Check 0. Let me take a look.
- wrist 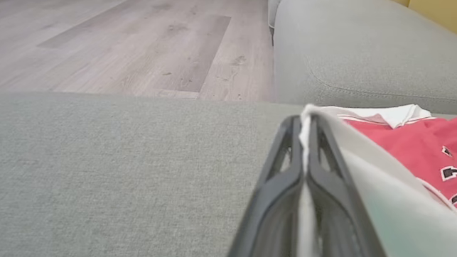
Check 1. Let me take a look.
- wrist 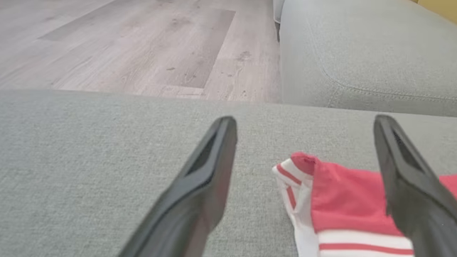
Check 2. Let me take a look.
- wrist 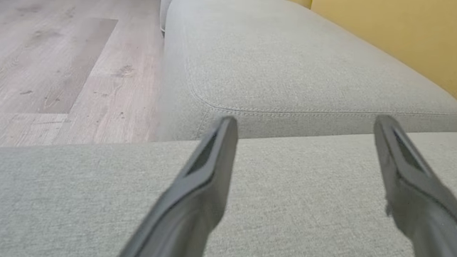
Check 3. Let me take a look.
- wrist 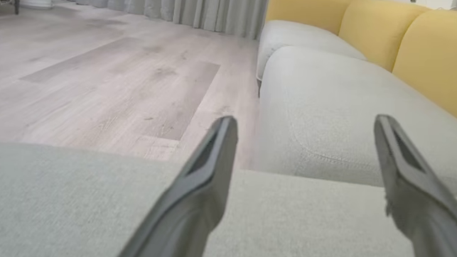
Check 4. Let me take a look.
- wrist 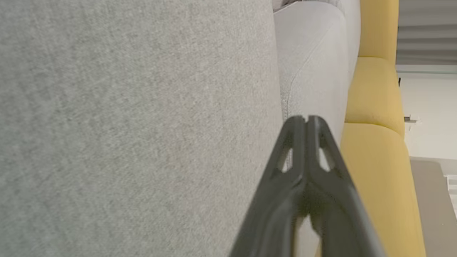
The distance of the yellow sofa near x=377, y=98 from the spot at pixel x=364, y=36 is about 93 centimeters.
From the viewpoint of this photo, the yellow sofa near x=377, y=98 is 188 centimeters away.
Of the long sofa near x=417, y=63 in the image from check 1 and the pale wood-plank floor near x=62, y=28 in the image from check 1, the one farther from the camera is the pale wood-plank floor.
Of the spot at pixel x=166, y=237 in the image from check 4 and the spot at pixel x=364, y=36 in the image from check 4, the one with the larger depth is the spot at pixel x=364, y=36 in the image from check 4.
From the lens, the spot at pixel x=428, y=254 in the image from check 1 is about 7 centimeters away.
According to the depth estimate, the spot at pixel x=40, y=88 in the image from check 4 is 12 centimeters from the camera.
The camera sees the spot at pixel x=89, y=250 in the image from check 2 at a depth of 22 centimeters.
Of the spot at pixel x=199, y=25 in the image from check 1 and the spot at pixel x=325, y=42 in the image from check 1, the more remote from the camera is the spot at pixel x=199, y=25 in the image from check 1.
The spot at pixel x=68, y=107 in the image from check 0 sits 40 centimeters from the camera.
